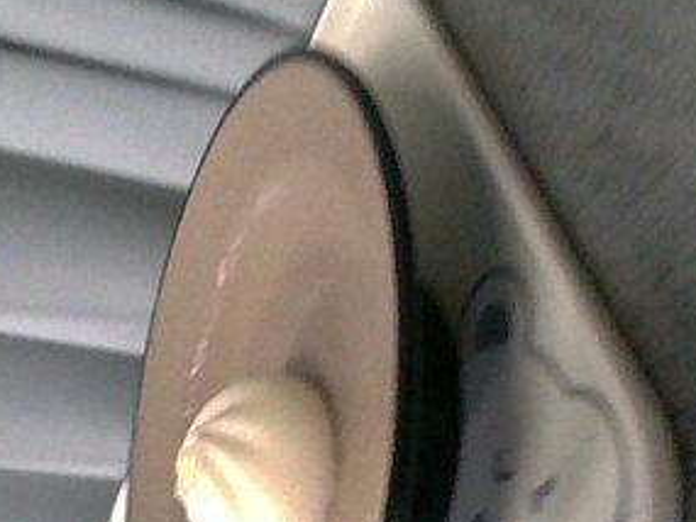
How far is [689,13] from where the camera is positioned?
21.3 centimetres

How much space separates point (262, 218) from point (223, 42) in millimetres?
133

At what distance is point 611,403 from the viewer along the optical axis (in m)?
0.199

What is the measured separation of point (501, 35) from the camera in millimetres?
281

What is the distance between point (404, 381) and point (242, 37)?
0.280m

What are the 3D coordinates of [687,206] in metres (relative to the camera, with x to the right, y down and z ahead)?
(0.069, -0.011, 0.201)

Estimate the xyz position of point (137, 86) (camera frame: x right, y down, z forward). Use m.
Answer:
(-0.092, -0.076, 0.439)

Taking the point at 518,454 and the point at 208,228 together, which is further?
the point at 208,228

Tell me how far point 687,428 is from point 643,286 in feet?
0.110

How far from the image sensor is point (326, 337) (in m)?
0.289

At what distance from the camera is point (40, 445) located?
572 mm

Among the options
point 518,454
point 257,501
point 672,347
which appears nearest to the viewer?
point 672,347

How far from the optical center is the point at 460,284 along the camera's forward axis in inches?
10.61

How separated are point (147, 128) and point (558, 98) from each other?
247 mm

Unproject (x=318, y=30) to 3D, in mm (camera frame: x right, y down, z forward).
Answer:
(-11, -87, 385)

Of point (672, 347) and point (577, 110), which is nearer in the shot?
point (672, 347)

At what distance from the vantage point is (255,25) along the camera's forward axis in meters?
0.434

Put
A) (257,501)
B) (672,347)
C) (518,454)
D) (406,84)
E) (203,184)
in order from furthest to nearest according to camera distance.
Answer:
1. (203,184)
2. (406,84)
3. (257,501)
4. (518,454)
5. (672,347)

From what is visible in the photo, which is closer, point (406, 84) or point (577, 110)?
point (577, 110)

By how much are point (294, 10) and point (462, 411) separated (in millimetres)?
234

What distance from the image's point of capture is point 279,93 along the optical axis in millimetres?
292

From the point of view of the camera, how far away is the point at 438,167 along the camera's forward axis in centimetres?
29.2

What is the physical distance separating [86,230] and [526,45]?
0.983 feet
